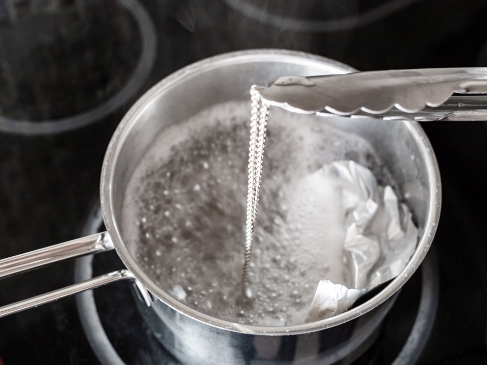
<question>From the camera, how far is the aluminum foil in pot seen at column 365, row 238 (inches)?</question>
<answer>15.1 inches from the camera.</answer>
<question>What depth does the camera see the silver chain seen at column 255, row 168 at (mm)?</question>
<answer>Maybe 349 millimeters.</answer>
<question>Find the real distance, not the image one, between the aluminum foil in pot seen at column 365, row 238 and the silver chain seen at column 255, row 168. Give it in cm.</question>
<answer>Around 7.5 centimeters, point to point.</answer>
